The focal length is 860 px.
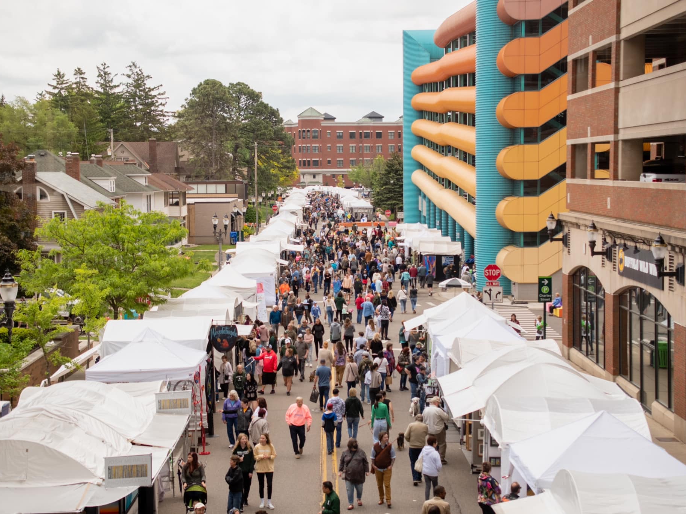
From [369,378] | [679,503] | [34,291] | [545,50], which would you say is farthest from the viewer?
[545,50]

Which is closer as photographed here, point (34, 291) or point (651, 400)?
point (651, 400)

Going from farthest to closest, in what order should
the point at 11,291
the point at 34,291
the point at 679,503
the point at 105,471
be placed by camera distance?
1. the point at 34,291
2. the point at 11,291
3. the point at 105,471
4. the point at 679,503

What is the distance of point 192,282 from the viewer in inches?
1961

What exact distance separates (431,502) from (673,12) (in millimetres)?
13508

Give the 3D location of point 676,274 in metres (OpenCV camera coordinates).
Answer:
(7.21, 0.38, 18.52)

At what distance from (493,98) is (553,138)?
458cm

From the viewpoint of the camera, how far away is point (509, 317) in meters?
35.8

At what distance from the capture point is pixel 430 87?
79.3 m

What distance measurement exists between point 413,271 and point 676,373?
2134 cm

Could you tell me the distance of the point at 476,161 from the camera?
44117mm

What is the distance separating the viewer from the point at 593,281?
26.0 m

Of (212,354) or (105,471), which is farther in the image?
(212,354)

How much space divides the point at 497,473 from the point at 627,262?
910 cm

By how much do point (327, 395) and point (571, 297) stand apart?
11101 millimetres

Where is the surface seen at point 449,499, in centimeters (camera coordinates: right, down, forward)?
(183, 417, 1471)

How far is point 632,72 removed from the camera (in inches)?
913

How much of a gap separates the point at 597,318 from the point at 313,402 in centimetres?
980

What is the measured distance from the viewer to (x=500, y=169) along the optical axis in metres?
40.7

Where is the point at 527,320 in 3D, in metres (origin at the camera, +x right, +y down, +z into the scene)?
(7.63, 2.64, 35.37)

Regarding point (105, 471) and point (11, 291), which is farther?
point (11, 291)

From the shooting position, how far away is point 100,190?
60.8m

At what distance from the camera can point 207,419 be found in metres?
18.9
